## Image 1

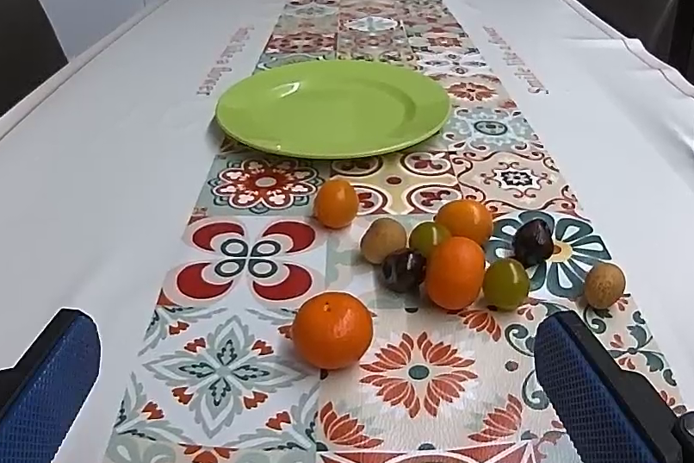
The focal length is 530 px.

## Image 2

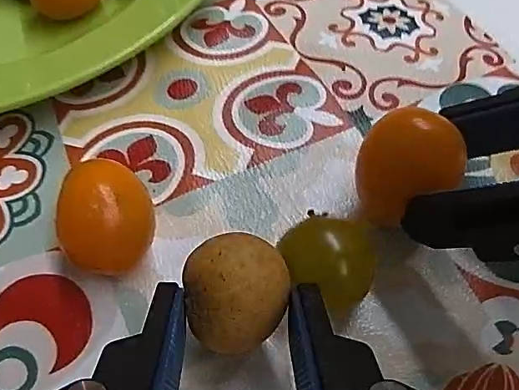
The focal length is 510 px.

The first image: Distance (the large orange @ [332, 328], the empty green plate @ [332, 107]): 31 centimeters
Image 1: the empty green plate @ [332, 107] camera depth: 52 centimeters
